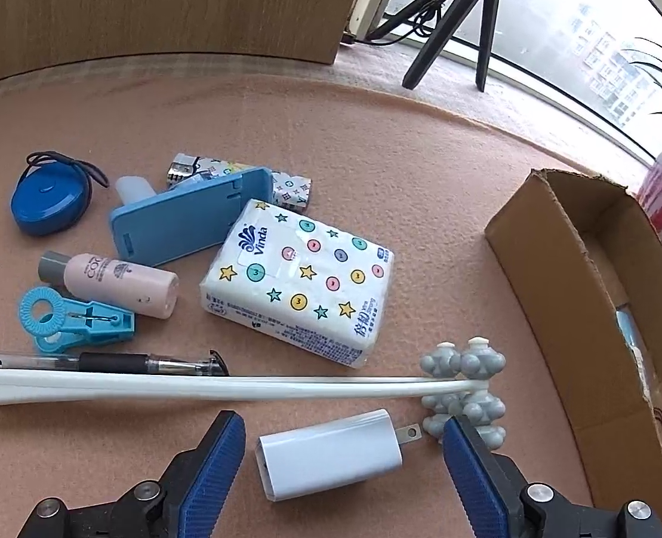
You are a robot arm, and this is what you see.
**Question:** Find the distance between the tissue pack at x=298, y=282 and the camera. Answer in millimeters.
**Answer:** Looks like 146mm.

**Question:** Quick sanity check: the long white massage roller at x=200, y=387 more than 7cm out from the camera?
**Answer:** Yes

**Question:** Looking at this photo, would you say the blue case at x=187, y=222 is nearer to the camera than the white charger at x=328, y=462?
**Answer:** No

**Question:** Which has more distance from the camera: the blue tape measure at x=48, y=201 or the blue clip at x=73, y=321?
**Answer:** My answer is the blue tape measure.

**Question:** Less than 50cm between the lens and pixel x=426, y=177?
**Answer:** Yes

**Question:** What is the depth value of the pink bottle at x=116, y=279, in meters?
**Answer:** Maybe 0.135m.

